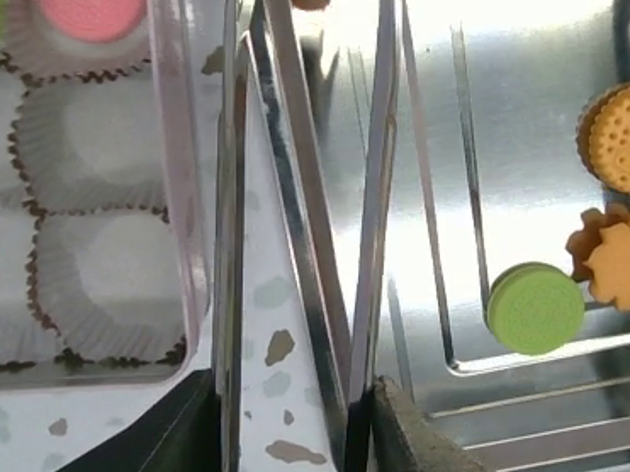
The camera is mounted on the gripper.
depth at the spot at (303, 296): 30.6 cm.
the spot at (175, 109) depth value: 25.5 cm.
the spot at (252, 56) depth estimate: 28.0 cm.
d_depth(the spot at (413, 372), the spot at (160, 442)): 22.5 cm.
